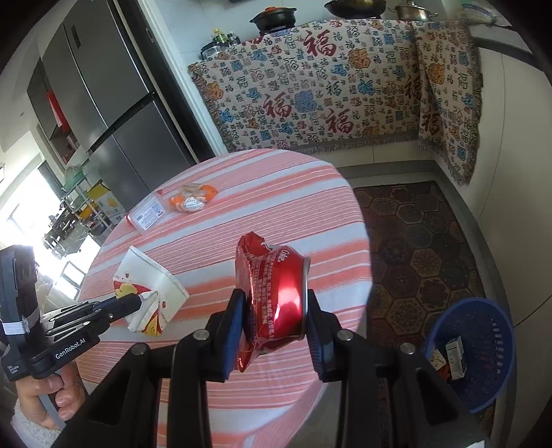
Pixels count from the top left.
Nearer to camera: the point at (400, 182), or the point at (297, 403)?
It's the point at (297, 403).
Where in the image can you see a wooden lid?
No wooden lid in view, so I can't say.
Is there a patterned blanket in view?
Yes.
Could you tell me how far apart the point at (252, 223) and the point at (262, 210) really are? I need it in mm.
It comes to 28 mm.
